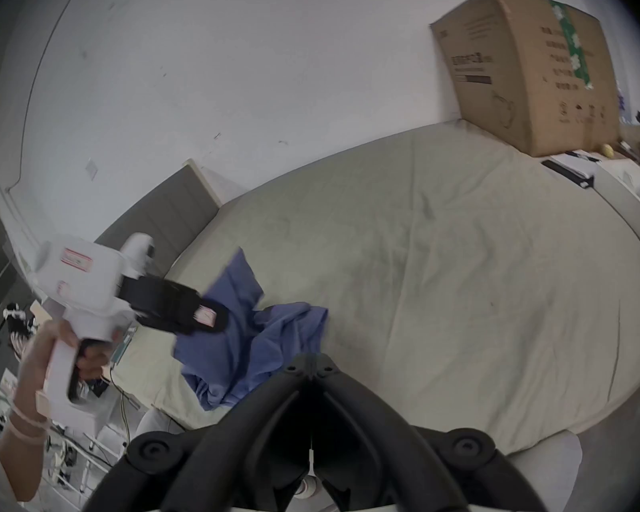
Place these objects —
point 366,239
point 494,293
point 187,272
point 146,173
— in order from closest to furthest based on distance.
1. point 494,293
2. point 366,239
3. point 187,272
4. point 146,173

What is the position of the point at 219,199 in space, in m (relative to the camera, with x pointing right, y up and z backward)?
(-0.660, 0.375, -1.379)

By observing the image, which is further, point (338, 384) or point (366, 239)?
point (366, 239)

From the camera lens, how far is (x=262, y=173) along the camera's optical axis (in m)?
1.23

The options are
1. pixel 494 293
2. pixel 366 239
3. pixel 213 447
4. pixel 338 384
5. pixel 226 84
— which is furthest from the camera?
pixel 226 84

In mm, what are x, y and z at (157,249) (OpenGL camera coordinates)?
(-765, 36, -893)

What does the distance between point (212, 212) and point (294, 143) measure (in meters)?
0.64

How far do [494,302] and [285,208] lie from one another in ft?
2.22

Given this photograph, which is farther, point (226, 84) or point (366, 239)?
point (226, 84)

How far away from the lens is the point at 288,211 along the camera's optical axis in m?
0.74

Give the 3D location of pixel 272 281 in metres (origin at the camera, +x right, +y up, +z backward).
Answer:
(-0.103, -0.056, -0.483)

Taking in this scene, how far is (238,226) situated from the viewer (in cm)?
86.8

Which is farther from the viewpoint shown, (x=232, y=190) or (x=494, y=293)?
(x=232, y=190)

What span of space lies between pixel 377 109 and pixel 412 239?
860mm

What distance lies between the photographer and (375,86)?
852 millimetres

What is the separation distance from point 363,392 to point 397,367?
20.9cm

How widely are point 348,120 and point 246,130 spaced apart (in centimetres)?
53.8

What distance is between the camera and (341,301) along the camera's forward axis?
36.2 cm

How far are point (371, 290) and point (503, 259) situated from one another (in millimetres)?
220

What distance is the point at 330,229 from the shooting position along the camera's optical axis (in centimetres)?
54.2

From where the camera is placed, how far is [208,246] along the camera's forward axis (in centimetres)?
86.0

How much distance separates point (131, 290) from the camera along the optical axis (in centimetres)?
15.7

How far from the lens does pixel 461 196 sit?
1.392 feet
